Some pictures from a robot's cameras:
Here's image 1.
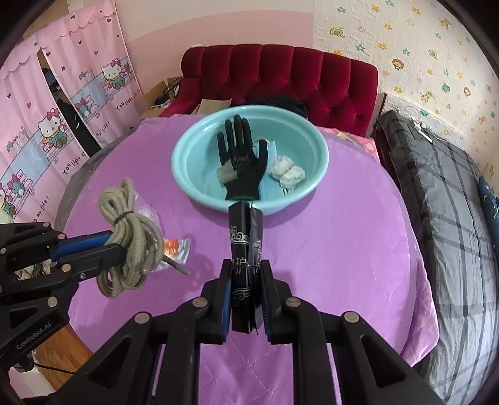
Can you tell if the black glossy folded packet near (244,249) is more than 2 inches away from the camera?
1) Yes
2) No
1) Yes

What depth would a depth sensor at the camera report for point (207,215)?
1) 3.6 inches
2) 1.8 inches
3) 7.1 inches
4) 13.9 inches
4) 13.9 inches

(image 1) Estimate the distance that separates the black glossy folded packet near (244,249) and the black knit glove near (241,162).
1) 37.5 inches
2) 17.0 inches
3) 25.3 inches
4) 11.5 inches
4) 11.5 inches

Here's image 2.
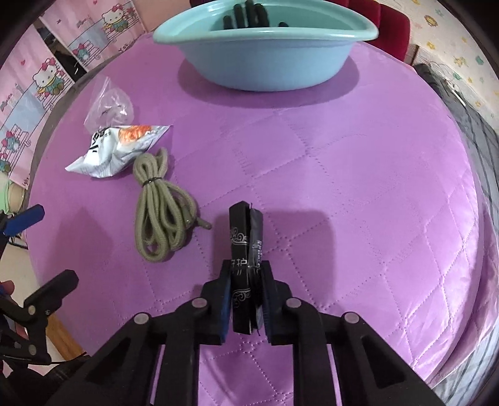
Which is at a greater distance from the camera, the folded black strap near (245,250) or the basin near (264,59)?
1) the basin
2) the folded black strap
1) the basin

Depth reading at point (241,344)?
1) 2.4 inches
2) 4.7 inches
2) 4.7 inches

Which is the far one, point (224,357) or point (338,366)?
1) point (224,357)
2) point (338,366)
1) point (224,357)

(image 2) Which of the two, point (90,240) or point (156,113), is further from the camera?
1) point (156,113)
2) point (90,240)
1) point (156,113)

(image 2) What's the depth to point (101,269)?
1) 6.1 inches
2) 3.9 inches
1) 6.1 inches

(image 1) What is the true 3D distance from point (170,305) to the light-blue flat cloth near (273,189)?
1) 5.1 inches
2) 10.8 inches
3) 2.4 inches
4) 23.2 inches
2) 10.8 inches

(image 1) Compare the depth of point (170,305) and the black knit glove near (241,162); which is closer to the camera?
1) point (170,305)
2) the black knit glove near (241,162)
1) point (170,305)

